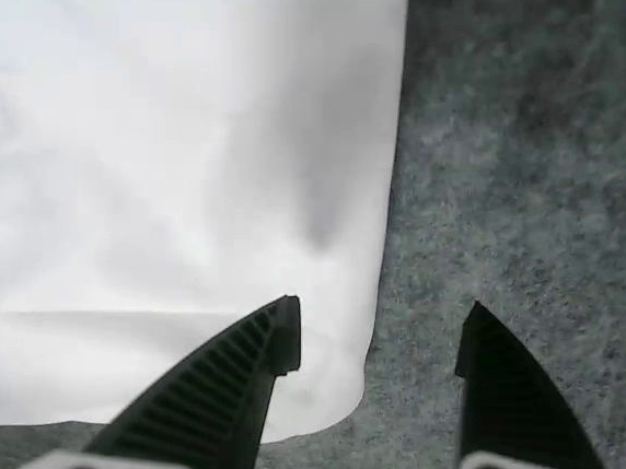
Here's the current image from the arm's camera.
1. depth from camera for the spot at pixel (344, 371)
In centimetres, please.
It's roughly 18.4 cm from the lens.
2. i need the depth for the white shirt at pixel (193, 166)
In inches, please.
It's roughly 5.7 in from the lens.
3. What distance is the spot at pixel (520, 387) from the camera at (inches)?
Maybe 3.8 in.
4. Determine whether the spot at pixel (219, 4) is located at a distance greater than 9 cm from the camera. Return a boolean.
true
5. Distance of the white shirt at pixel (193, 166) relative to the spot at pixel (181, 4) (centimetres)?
Best guess: 4.3 cm.
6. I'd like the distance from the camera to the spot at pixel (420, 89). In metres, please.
Depth: 0.132 m.
